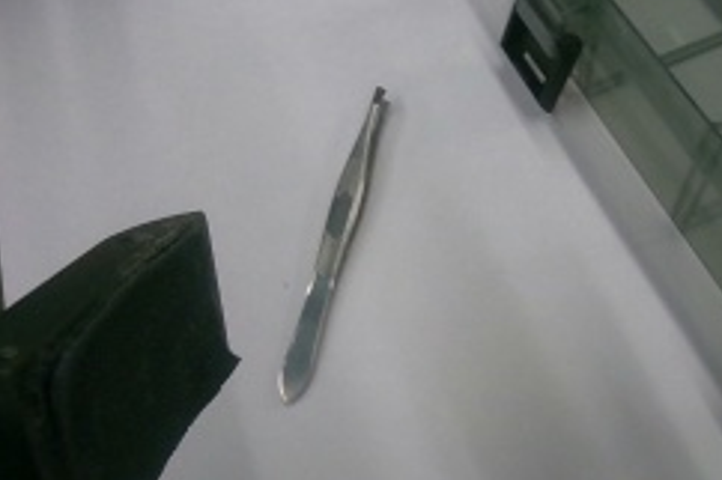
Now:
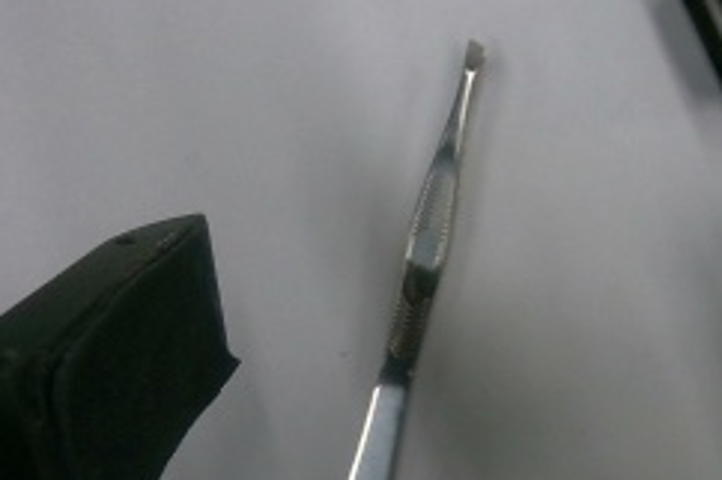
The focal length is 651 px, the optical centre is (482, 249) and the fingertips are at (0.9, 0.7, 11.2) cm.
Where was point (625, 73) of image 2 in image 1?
[480, 105]
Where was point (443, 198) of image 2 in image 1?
[357, 176]
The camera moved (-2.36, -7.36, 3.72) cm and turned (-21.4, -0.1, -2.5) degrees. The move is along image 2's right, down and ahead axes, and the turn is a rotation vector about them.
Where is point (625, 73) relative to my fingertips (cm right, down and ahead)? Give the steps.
Same point in image 1: (480, 105)
Lens distortion: small
With the camera's turn undone = (480, 105) rotated by (21.4, 0.1, 2.5) degrees = (494, -188)
Disparity in y = -188 - 73 = -261 px
Pixels from centre = -188 - 249 = -437 px
Depth = (focal length * move down - pixels from centre * move ahead) / disparity = (651 * (-7.36) - (-437) * 3.72) / (-261) = (-4791.36 - (-1625.64)) / (-261) = -3165.72 / (-261) = 12.1 cm
Right of the camera = (x - centre x) * depth / focal length = (625 - 482) * 12.1 / 651 = 2.7 cm
Down from the camera = (y - centre y) * depth / focal length = (73 - 249) * 12.1 / 651 = -3.3 cm
From the fingertips = (right, down, depth) - fingertips = (2.7, -3.3, 12.1) - (0.9, 0.7, 11.2) = (1.8, -4.0, 0.9) cm
Between the fingers? no
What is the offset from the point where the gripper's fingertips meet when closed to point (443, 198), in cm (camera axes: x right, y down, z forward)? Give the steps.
Same point in image 1: (357, 176)
Lens distortion: small
With the camera's turn undone = (357, 176) rotated by (21.4, 0.1, 2.5) degrees = (352, -101)
Disparity in y = -101 - 198 = -299 px
Pixels from centre = -101 - 249 = -350 px
Depth = (focal length * move down - pixels from centre * move ahead) / disparity = (651 * (-7.36) - (-350) * 3.72) / (-299) = (-4791.36 - (-1302)) / (-299) = -3489.36 / (-299) = 11.7 cm
Right of the camera = (x - centre x) * depth / focal length = (443 - 482) * 11.7 / 651 = -0.7 cm
Down from the camera = (y - centre y) * depth / focal length = (198 - 249) * 11.7 / 651 = -0.9 cm
From the fingertips = (right, down, depth) - fingertips = (-0.7, -0.9, 11.7) - (0.9, 0.7, 11.2) = (-1.6, -1.6, 0.5) cm
Between the fingers? maybe
